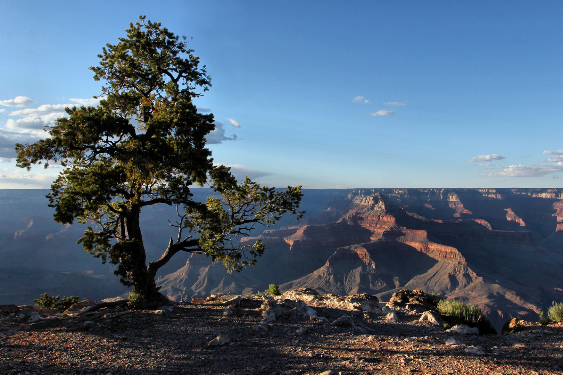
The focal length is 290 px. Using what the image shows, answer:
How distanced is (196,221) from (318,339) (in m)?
7.27

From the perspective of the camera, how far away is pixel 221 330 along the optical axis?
344 inches

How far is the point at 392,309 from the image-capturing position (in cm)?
1122

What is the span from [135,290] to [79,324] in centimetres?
258

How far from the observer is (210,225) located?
1196 cm

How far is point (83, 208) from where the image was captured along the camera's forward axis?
35.1 feet

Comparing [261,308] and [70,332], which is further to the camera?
[261,308]

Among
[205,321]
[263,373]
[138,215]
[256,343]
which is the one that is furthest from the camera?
[138,215]

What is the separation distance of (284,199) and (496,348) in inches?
306

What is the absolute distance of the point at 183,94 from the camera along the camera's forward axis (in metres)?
12.6

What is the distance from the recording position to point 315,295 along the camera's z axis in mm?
14102

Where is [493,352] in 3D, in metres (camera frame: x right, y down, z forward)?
(4.78, 3.74, 6.65)

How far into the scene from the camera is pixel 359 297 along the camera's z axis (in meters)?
12.9

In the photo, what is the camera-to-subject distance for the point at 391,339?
793 centimetres

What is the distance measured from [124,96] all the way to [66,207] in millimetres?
4572

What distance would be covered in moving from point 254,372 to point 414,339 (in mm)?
4519

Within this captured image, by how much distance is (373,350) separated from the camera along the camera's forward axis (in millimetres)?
7035

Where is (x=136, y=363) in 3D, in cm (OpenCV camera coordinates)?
(-316, 382, 639)

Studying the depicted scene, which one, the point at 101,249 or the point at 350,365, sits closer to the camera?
the point at 350,365

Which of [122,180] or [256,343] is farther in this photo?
[122,180]

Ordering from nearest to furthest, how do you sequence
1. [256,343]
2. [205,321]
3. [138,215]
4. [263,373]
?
[263,373], [256,343], [205,321], [138,215]

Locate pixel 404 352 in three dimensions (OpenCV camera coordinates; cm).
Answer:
(288, 386, 689)

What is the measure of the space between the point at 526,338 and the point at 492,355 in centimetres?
217
